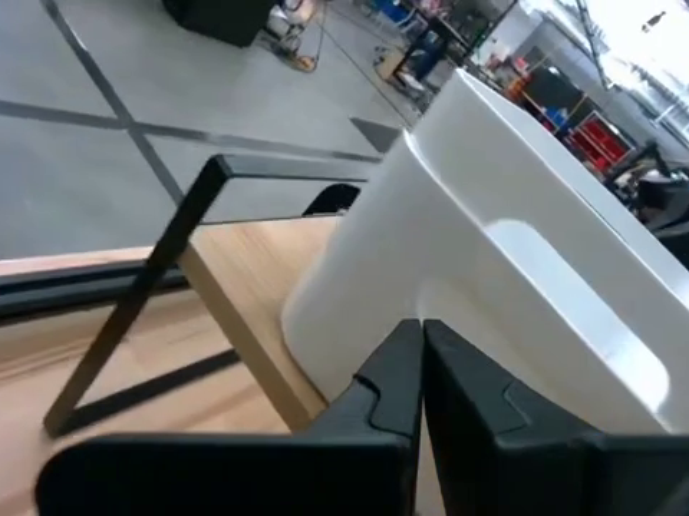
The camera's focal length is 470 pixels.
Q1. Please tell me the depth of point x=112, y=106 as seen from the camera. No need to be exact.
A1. That's 79 in.

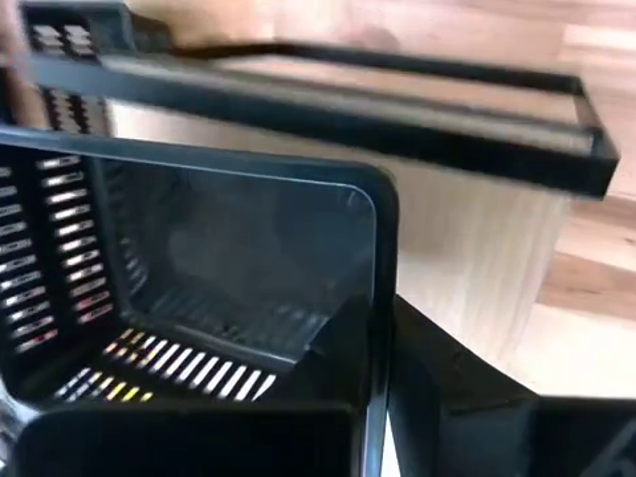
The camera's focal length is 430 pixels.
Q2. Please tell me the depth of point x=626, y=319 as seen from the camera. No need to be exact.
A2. That's 11 in.

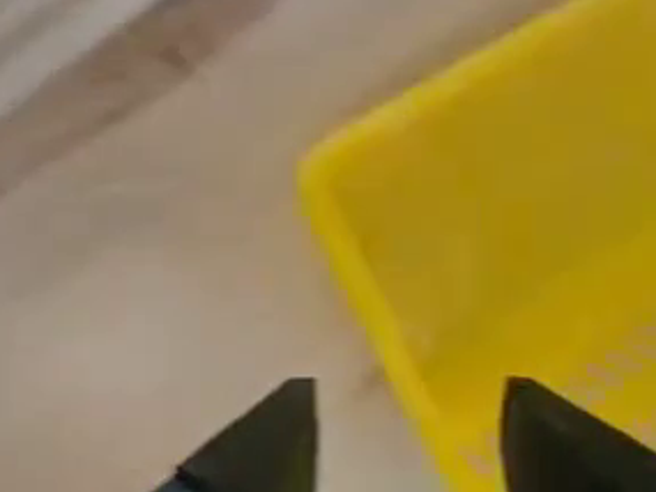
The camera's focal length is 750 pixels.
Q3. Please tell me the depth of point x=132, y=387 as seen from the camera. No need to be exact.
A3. That's 7 in.

